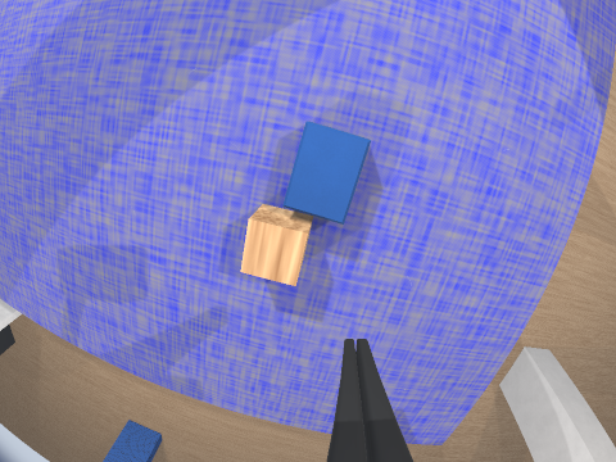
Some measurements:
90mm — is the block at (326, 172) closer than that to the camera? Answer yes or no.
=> No
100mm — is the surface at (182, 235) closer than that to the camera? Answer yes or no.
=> No
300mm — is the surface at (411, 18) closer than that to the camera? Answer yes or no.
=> Yes
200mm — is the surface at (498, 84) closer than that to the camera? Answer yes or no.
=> Yes
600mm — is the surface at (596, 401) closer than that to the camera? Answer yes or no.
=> No
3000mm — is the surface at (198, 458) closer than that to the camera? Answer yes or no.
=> Yes
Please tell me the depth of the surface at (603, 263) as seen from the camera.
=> Around 975mm
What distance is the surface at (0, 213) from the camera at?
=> Around 203mm
